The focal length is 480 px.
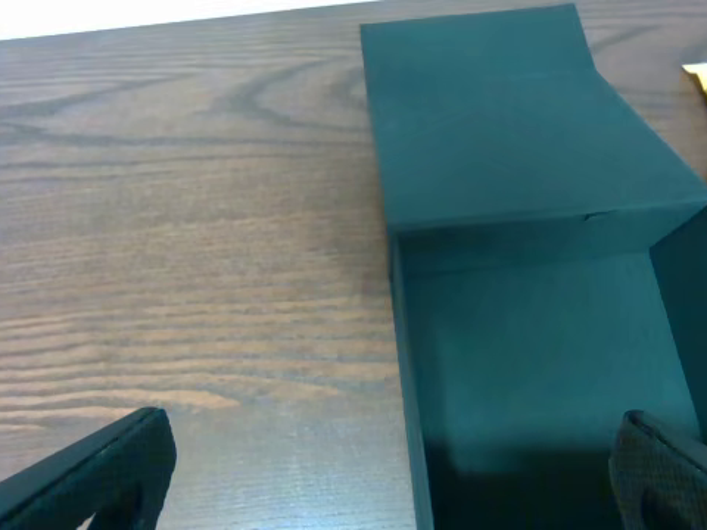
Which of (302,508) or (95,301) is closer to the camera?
(302,508)

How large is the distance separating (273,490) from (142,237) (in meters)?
0.21

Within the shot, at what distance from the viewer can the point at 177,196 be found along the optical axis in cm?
39.6

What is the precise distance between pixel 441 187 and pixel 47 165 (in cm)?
33.1

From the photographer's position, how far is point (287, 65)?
1.415ft

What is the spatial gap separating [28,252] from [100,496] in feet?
1.25

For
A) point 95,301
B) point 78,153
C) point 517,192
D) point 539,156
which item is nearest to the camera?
point 517,192

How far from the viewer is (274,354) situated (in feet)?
1.14

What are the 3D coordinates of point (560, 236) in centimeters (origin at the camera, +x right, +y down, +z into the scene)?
(13.5, -1.9, 30.2)

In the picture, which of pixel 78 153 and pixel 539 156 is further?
pixel 78 153

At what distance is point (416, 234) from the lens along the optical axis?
290 mm

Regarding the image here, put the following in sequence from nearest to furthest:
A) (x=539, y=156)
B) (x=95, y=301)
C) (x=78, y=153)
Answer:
(x=539, y=156) → (x=95, y=301) → (x=78, y=153)

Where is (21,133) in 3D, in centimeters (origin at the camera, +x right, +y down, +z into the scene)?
(-28.5, -11.3, 42.9)

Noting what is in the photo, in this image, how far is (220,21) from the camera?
0.46 metres

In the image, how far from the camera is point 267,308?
35.9cm

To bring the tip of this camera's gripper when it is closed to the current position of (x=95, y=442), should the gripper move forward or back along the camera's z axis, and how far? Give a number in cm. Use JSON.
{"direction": "back", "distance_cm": 1.7}

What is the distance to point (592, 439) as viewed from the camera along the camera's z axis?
30.7cm

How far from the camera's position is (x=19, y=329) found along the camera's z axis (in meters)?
0.37

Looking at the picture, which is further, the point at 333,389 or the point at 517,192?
the point at 333,389

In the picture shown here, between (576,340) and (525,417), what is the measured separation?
2.62 inches

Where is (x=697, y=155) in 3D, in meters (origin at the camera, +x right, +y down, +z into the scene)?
(0.282, -0.090, 0.370)

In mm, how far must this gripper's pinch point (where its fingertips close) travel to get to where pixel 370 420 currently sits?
242

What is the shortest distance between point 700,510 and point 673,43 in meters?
0.48

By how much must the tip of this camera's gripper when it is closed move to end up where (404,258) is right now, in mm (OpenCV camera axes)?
(28, -38, 225)

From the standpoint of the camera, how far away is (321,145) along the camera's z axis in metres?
0.40

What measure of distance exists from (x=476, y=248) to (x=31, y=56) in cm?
44.2

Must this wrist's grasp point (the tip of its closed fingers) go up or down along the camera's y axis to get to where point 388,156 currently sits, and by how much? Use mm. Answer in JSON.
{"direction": "up", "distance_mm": 112}
